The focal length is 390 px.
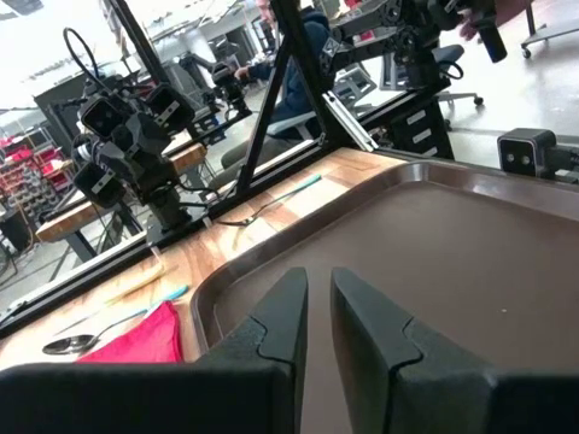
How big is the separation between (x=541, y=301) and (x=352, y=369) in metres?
0.253

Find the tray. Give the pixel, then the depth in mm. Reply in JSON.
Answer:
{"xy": [502, 265], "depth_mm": 323}

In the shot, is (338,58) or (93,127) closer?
(93,127)

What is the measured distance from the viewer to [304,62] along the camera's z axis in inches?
28.29

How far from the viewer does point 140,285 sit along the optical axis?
623 mm

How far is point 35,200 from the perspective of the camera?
459.9 centimetres

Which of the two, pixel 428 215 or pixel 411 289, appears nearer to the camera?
pixel 411 289

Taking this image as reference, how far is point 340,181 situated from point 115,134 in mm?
347

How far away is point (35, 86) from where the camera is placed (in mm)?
4358

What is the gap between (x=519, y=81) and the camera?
2885 mm

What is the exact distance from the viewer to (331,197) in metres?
0.603

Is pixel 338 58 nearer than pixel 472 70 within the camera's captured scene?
Yes

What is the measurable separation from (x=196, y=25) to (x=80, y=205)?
3103mm

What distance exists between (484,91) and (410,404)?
3.465m

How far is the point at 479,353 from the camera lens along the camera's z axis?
260mm

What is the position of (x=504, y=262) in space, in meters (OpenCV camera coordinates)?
(0.180, 0.038, 0.325)

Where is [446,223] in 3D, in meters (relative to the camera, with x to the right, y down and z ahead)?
(0.165, 0.007, 0.409)

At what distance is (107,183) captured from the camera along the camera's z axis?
0.560 metres
